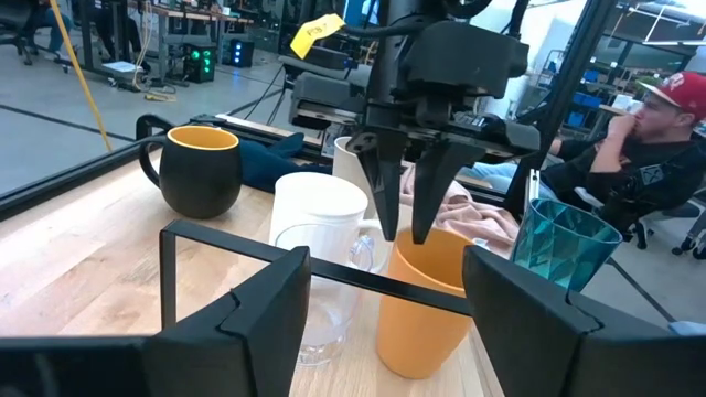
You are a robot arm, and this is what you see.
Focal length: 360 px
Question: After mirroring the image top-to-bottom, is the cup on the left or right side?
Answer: right

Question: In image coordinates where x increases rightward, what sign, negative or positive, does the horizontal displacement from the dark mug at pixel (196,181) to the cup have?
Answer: positive

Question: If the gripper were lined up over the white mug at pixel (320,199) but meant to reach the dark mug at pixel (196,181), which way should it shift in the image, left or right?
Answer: left

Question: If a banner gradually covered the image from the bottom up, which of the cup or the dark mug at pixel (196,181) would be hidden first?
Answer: the cup

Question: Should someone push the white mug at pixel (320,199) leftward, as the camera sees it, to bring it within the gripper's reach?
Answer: no

